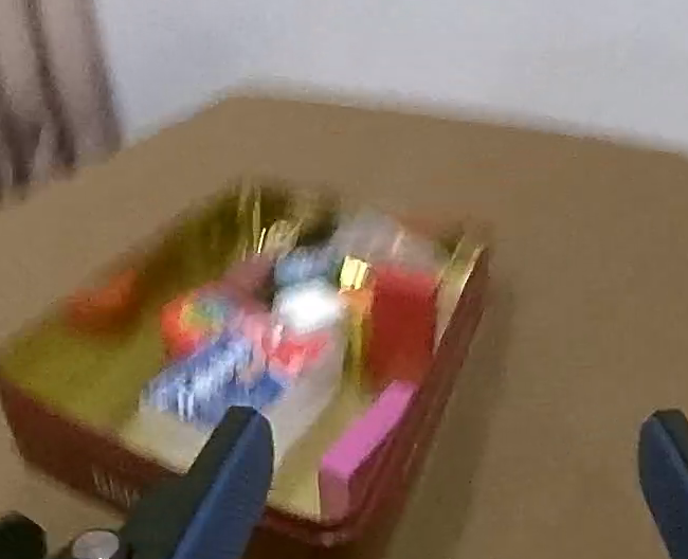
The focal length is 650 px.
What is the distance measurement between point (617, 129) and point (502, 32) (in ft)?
0.56

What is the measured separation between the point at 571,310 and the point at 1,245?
0.45 meters

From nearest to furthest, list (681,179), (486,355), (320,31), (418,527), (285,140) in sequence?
(418,527) → (486,355) → (681,179) → (285,140) → (320,31)

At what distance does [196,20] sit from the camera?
2.972 ft

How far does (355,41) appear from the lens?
78.9cm

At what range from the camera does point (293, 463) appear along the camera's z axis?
0.962ft

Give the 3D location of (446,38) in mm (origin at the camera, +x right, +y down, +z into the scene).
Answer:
(115, -283, 723)

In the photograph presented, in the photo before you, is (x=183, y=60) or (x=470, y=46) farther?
(x=183, y=60)

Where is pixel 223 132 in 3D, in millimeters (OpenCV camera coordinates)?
(-127, -148, 654)

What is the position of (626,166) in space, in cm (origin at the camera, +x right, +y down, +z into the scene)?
(23.3, -9.3, 49.9)

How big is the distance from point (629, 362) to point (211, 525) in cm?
28.8

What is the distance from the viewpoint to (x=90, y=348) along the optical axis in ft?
1.16

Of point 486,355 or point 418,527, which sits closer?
point 418,527

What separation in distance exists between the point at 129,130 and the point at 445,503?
0.99 meters

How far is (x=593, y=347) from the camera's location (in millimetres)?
339

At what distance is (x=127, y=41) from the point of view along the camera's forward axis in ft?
3.27

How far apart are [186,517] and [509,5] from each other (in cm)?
69.2

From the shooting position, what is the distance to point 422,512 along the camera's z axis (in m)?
0.27

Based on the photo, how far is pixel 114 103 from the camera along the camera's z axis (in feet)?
3.42

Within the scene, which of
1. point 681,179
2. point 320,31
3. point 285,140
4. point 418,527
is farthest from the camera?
point 320,31

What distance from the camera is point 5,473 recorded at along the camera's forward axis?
0.29 m

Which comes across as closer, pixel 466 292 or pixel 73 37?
pixel 466 292

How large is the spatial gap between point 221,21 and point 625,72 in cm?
56.8
